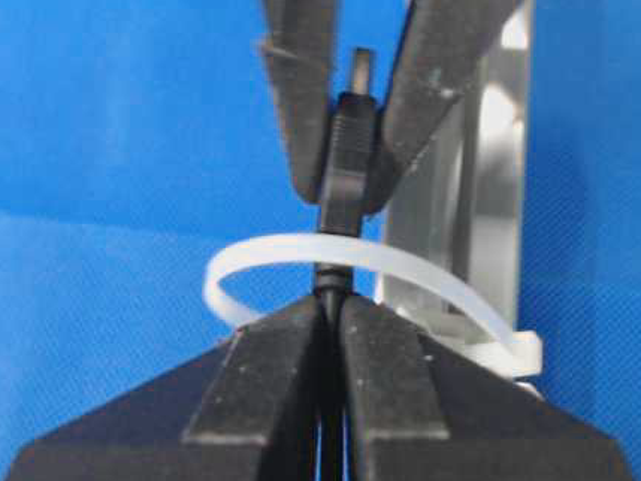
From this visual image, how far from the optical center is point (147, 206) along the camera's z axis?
0.24 meters

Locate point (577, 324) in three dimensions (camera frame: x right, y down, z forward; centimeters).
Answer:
(6.1, 2.0, 23.0)

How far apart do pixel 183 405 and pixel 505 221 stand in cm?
12.6

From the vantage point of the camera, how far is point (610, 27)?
0.27 meters

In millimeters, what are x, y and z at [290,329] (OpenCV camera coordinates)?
(-4, 12, 129)

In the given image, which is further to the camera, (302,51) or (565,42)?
(565,42)

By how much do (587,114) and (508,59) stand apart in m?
0.04

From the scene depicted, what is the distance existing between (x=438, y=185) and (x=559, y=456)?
136 mm

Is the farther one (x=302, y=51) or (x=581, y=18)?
(x=581, y=18)

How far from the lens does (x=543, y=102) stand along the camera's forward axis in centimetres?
25.6

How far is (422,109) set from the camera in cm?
14.2

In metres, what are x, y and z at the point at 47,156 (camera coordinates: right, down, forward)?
(-0.070, -0.022, 0.252)

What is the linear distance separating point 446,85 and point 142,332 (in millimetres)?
120

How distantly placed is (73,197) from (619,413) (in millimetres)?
143

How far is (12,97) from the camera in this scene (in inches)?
10.19

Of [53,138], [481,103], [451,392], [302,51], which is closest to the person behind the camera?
[451,392]

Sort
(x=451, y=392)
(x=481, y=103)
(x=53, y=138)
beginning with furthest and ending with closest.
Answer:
(x=53, y=138), (x=481, y=103), (x=451, y=392)

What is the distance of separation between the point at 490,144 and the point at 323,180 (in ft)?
0.20

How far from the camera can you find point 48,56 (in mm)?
264

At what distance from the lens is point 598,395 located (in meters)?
0.22

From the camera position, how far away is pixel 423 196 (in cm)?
21.2

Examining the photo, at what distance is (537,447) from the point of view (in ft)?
0.27

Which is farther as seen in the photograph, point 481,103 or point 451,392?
point 481,103
